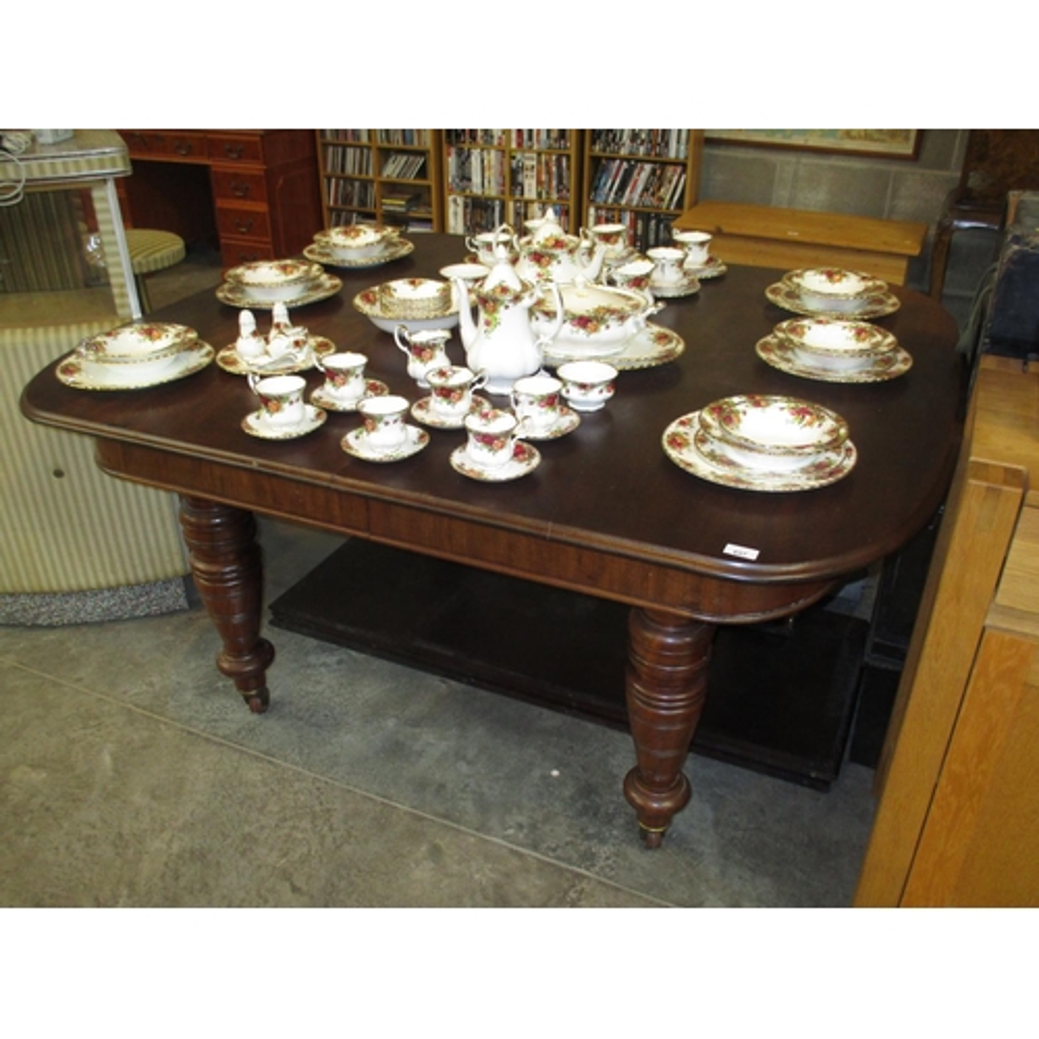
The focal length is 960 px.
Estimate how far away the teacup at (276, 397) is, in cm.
158.8
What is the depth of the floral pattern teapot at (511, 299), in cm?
169.5
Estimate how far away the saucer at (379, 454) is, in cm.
153.3
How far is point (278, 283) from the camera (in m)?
2.154
